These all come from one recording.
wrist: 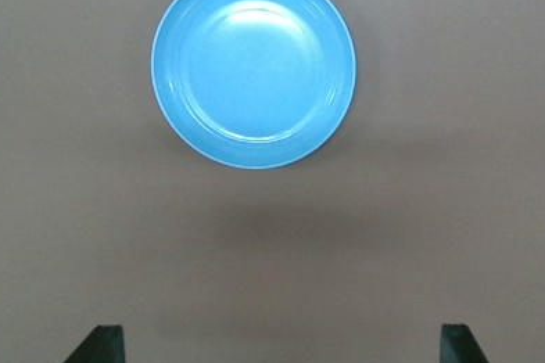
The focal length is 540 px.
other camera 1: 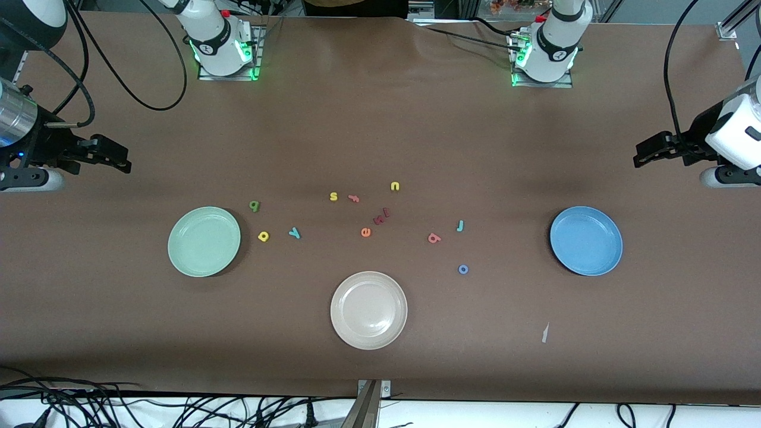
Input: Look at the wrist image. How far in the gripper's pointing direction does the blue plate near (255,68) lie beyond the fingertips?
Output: 37.9 cm.
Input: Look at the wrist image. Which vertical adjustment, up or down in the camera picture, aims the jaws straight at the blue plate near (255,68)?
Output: Up.
